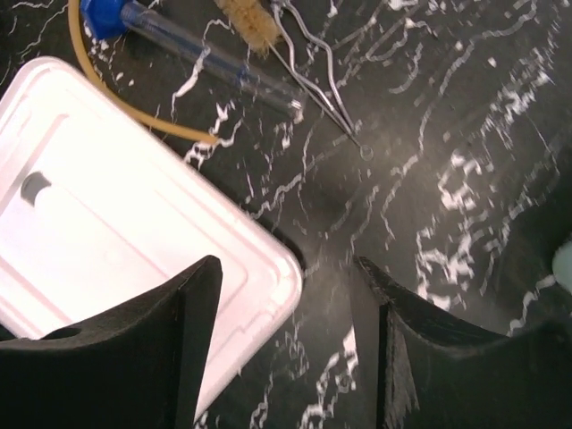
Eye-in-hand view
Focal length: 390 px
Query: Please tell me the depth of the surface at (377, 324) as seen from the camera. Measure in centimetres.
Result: Close to 9.3 centimetres.
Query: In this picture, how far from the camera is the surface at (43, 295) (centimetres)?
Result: Estimated at 35.5 centimetres.
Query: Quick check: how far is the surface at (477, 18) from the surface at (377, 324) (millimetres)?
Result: approx 272 millimetres
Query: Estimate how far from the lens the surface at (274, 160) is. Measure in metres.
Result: It's about 0.310 metres away.
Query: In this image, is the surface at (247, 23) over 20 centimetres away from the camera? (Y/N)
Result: Y
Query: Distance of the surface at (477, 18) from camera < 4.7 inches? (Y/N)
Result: N
